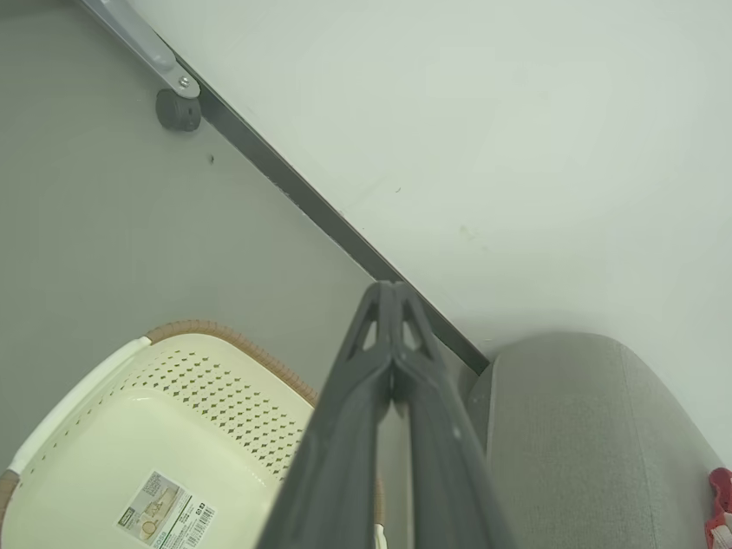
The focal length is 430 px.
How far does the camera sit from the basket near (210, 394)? The basket near (210, 394) sits 463mm from the camera.
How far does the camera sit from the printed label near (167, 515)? The printed label near (167, 515) sits 429mm from the camera.
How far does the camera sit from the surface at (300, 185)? The surface at (300, 185) sits 724mm from the camera.
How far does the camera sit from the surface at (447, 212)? The surface at (447, 212) sits 684mm from the camera.
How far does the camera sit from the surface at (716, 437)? The surface at (716, 437) sits 835mm from the camera.
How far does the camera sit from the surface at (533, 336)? The surface at (533, 336) sits 799mm from the camera.
